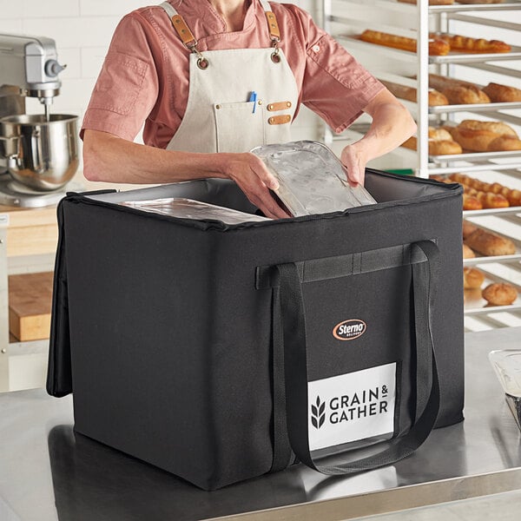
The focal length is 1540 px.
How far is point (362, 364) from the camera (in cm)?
243.7
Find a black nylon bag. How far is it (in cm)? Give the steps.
Position in the image: (255, 326)
Edge pixels: (50, 343), (460, 305)
Size in the image = sqrt((460 - 50)^2 + (343 - 305)^2) = 412 px
Actual size: about 63.9 cm
Distance = focal length * actual size / size in the image = 1540 * 63.9 / 412 = 238.8 cm
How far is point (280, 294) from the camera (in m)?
2.316
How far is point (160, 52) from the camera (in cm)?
308.4
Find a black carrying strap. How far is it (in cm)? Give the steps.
Position in the image: (300, 367)
Edge pixels: (313, 468), (418, 242)
Size in the image = sqrt((418 - 313)^2 + (468 - 242)^2) = 249 px
Actual size: about 39.0 cm
Distance = focal length * actual size / size in the image = 1540 * 39.0 / 249 = 241.2 cm
